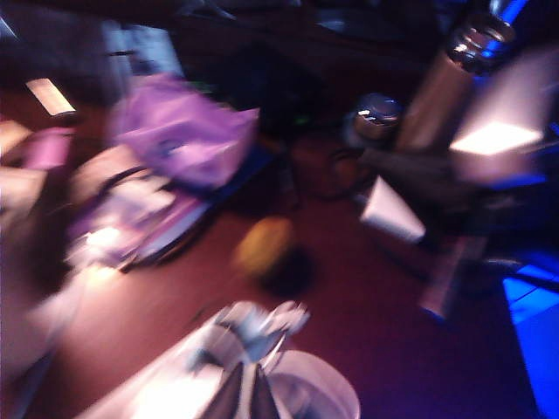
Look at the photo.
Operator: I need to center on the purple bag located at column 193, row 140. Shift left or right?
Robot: left
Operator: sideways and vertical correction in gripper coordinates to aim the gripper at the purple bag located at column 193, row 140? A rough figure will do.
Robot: Move 0.10 meters to the left and 0.07 meters down.
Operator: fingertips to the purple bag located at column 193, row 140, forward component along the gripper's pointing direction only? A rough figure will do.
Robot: Around 0.37 meters to go.
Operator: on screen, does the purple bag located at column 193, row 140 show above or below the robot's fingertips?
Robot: In the photo, the purple bag located at column 193, row 140 is above the robot's fingertips.
